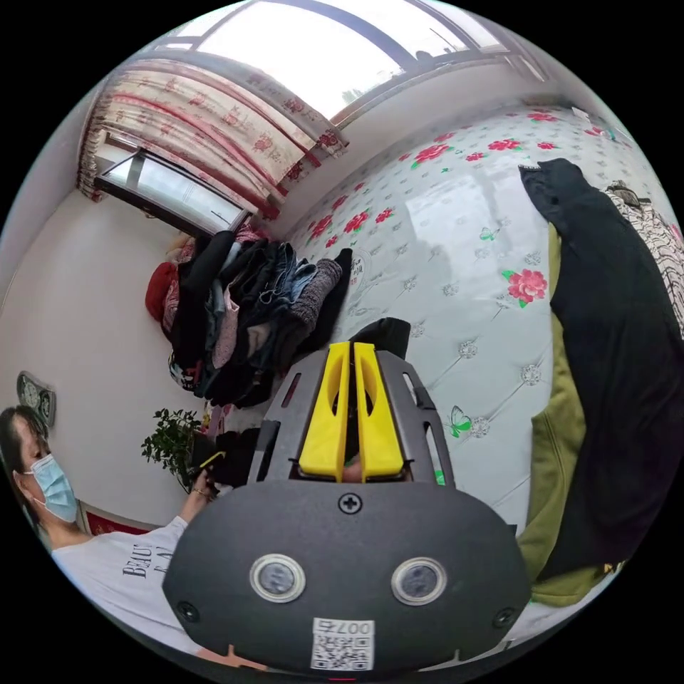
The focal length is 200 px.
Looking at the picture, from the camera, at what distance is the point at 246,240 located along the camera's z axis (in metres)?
0.463

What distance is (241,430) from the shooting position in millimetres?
715

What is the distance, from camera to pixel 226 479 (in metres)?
0.643

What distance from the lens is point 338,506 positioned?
43mm

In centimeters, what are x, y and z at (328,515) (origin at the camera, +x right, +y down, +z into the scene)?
(-0.4, 4.3, 4.1)

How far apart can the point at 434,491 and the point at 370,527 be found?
0.021 meters

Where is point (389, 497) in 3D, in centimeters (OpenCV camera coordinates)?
(1.2, 4.0, 4.5)

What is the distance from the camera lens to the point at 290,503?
0.044 meters

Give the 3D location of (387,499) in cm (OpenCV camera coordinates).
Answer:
(1.2, 4.1, 4.4)

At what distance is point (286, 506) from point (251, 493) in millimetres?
11

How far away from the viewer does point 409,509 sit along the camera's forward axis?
0.137 feet

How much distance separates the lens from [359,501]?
0.045 meters

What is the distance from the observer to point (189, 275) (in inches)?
13.10

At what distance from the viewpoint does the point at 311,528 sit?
0.125ft
